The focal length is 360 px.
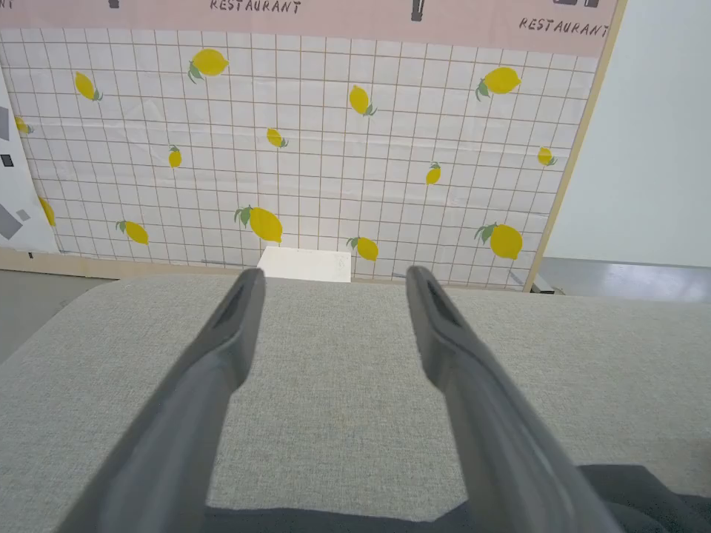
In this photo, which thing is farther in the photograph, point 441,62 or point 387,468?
point 441,62

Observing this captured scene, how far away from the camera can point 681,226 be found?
3.675 feet

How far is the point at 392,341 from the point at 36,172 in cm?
99.2

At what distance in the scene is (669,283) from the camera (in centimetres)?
121.9

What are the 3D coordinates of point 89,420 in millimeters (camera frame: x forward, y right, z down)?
(229, -180, 105)

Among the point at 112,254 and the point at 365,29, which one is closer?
the point at 365,29

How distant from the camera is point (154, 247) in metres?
0.923

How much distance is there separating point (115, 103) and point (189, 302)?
2.133 feet

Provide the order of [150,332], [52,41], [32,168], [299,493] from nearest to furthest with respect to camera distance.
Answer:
[299,493] → [150,332] → [52,41] → [32,168]

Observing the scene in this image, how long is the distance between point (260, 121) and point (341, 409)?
0.687m

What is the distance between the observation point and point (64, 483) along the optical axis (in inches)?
7.59

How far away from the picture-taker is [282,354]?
299 millimetres

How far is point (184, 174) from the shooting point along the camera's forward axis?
0.821 m

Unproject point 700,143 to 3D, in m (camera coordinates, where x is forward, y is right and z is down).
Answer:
(0.995, 0.912, -0.326)

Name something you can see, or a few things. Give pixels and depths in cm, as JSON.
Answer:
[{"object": "lemon-print wall", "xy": [293, 148], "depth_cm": 79.9}]

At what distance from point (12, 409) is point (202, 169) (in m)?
0.684

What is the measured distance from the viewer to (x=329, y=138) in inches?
31.11

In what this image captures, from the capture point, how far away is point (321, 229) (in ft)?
2.959
